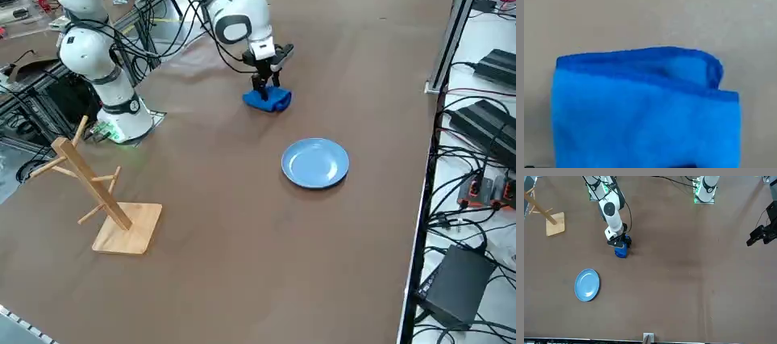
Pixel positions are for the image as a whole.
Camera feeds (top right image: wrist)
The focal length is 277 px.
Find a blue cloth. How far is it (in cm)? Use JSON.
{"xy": [646, 146], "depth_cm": 14.3}
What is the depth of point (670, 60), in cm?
15.1
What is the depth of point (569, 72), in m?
0.142
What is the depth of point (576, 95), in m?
0.142
